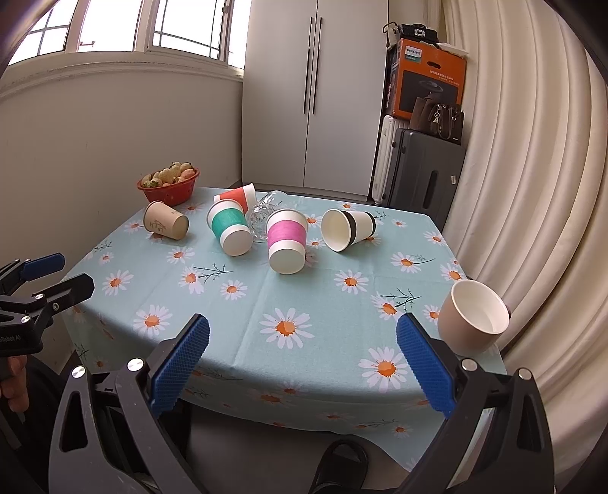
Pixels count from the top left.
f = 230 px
Reading the picture like a line of English text, which of the beige cup at 161,218 or the pink-sleeved cup at 285,225 would you reach first? The beige cup
Would the beige cup at 161,218 appear on the right or left if this photo were shown unmirrored? Left
